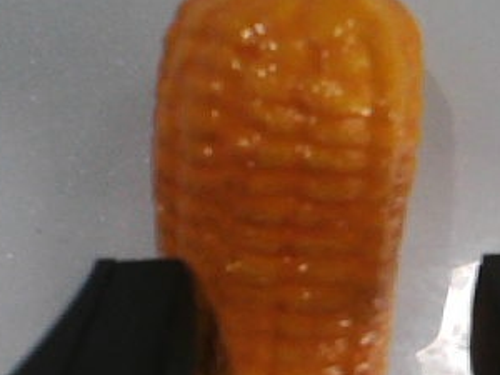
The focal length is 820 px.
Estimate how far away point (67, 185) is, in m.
0.16
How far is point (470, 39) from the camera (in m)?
0.15
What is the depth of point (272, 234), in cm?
11.2
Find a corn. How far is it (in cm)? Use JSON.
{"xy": [290, 104], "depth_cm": 11.1}
